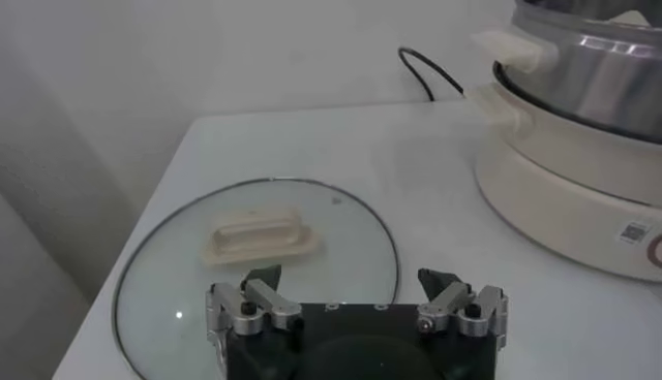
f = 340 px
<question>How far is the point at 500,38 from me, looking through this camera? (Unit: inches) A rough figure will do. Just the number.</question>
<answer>12</answer>
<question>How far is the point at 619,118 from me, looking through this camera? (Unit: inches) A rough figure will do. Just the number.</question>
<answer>11</answer>
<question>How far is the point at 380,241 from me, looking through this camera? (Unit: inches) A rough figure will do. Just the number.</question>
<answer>15</answer>
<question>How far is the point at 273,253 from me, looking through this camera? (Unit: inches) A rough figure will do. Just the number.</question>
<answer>13</answer>
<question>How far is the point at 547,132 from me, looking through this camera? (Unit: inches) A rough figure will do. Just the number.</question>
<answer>12</answer>
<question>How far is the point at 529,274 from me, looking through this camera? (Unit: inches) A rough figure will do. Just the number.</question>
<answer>14</answer>
